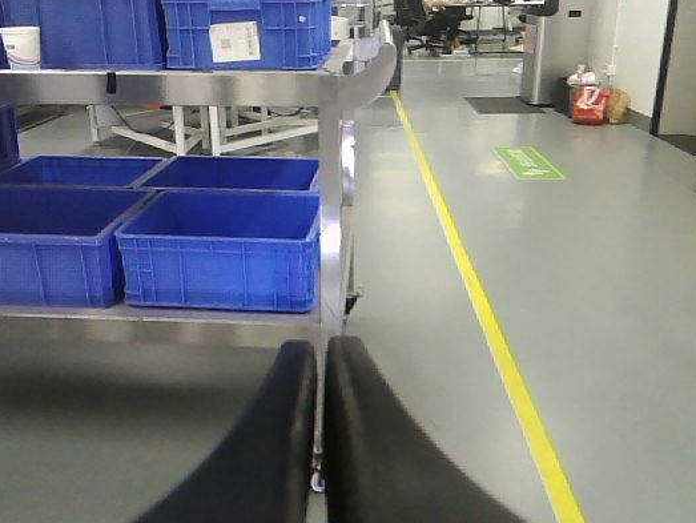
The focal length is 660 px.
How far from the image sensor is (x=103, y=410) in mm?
1682

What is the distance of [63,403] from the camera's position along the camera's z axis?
1709 mm

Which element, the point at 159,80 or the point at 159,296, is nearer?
the point at 159,80

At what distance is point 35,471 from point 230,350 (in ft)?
2.014

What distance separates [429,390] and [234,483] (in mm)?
1755

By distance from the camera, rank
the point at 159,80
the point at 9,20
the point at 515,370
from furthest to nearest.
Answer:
the point at 515,370, the point at 9,20, the point at 159,80

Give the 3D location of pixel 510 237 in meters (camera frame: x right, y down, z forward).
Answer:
(0.681, -0.102, 2.790)

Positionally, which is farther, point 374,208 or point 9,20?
point 374,208

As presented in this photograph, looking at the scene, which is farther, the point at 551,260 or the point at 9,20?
the point at 551,260

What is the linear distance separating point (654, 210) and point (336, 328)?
93.38 inches

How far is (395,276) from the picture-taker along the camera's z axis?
2.434 meters

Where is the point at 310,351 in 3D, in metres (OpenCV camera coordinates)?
(-0.006, 0.015, 0.110)

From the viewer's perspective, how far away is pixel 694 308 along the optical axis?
2.249 m

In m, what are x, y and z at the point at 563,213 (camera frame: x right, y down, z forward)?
(0.996, -0.224, 3.087)

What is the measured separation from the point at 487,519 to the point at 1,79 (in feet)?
4.215

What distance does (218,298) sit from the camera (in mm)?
1351

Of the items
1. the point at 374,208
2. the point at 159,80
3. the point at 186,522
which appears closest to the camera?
the point at 186,522

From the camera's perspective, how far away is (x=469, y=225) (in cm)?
291.6

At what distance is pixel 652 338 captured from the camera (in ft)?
6.744

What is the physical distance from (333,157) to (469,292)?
129.9 centimetres

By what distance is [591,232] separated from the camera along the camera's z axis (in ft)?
9.421

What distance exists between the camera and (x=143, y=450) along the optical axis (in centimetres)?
155.1

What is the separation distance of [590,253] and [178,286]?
1.842 meters
